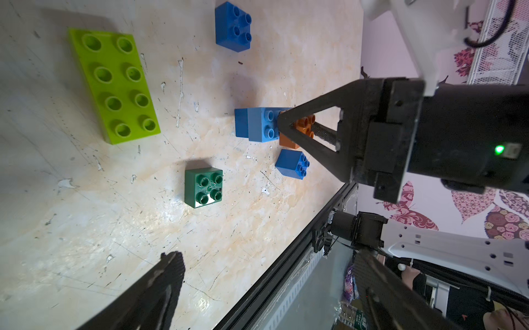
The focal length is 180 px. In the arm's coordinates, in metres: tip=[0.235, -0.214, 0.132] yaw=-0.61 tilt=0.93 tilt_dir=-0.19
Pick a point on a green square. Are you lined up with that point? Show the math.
Green square: at (202, 193)
Spot straight below the gripper: (165, 205)
Error right in the picture ≈ 0.026 m
Error up in the picture ≈ 0.008 m
Picture right, in the arm's axes = (cos(yaw), sin(yaw)) = (cos(-0.61), sin(-0.61)) = (0.820, -0.573)
Picture up, in the arm's axes = (-sin(yaw), cos(yaw)) = (0.573, 0.820)
Move = error right × picture right + error up × picture up = 0.026 × (0.820, -0.573) + 0.008 × (0.573, 0.820) = (0.026, -0.008) m
New position = tip + move = (0.235, -0.214) + (0.026, -0.008) = (0.261, -0.222) m
Length of the move = √(0.026² + (-0.008)²) = 0.027 m
Lined up (within 0.02 m)? 0.027 ≥ 0.02, so no
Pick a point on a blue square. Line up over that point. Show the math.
Blue square: at (232, 19)
Spot straight below the gripper: (165, 205)
Error right in the picture ≈ 0.064 m
Error up in the picture ≈ 0.164 m
Picture right, in the arm's axes = (cos(yaw), sin(yaw)) = (cos(-0.61), sin(-0.61)) = (0.820, -0.573)
Picture up, in the arm's axes = (-sin(yaw), cos(yaw)) = (0.573, 0.820)
Move = error right × picture right + error up × picture up = 0.064 × (0.820, -0.573) + 0.164 × (0.573, 0.820) = (0.146, 0.098) m
New position = tip + move = (0.235, -0.214) + (0.146, 0.098) = (0.381, -0.116) m
Length of the move = √(0.146² + 0.098²) = 0.176 m
Lined up to begin with (within 0.02 m)? 0.176 ≥ 0.02, so no
